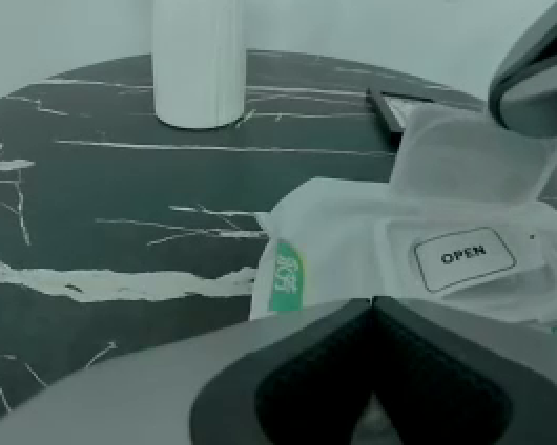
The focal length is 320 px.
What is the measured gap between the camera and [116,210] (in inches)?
8.30

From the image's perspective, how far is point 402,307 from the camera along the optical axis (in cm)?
9.8

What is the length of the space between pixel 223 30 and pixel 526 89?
25.2 cm

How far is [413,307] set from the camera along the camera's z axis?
98mm

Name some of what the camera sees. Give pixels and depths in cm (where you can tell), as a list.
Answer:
- wet wipes pack (333, 244): 14.1 cm
- black marble tabletop (19, 229)

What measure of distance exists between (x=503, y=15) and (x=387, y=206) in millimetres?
536

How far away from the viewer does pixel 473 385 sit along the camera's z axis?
6.3 cm

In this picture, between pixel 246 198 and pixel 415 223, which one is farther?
pixel 246 198

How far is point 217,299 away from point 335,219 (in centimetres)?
7.2

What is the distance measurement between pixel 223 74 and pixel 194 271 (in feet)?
0.622

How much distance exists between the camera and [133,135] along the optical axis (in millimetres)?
287

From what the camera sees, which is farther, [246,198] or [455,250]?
[246,198]

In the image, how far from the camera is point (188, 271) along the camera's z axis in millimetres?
179

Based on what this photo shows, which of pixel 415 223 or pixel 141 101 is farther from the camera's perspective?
pixel 141 101

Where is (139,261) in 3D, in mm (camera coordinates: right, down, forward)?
(-77, 23, 182)

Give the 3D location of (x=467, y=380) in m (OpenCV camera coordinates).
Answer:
(0.042, 0.040, 0.065)

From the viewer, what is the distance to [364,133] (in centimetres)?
32.4

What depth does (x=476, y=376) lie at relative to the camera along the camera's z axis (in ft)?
0.204
